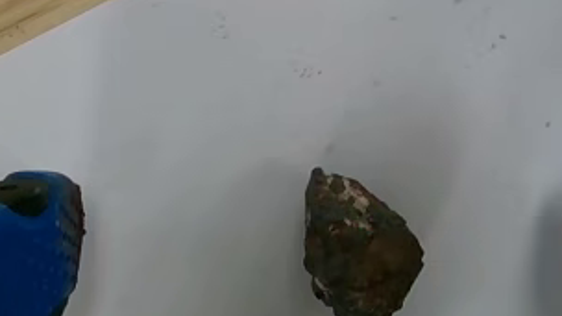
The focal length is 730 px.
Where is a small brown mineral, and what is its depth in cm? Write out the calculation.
Pixel: (365, 246)
Endpoints: (305, 218), (404, 296)
Size in pixels = √((404 − 305)² + (296 − 218)²) = 126 px
True size ≈ 2.0 cm
Depth = focal length × true size / size in pixels = 730 × 2.0 / 126 = 11.6 cm
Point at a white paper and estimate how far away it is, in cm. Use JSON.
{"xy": [442, 21], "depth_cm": 11.8}
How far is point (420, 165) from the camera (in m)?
0.125
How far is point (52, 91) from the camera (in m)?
0.121
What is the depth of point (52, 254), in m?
0.109
